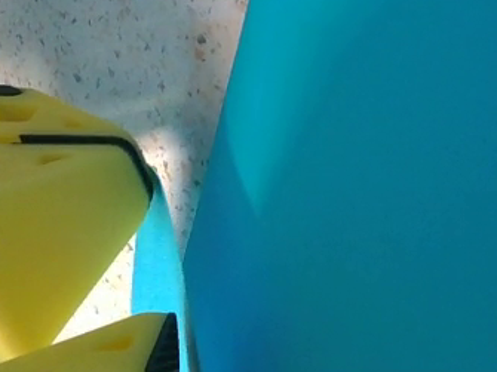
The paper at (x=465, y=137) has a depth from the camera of seventy-seven millimetres.
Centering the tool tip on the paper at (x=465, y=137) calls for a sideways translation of thirty millimetres right.
